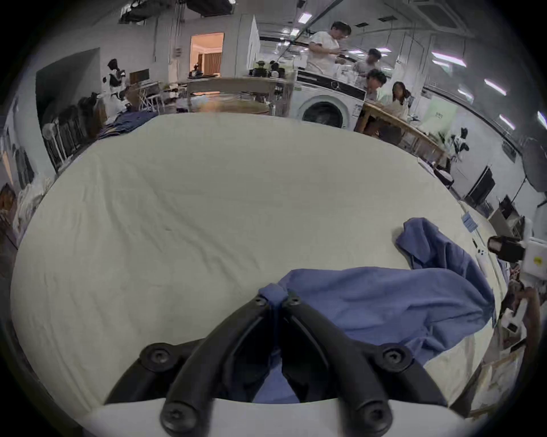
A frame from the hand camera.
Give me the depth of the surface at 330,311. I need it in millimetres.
125 mm
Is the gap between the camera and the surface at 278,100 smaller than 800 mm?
no
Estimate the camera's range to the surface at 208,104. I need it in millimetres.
1319 mm
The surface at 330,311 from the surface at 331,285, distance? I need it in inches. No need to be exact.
1 in
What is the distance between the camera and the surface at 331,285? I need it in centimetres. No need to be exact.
14 cm
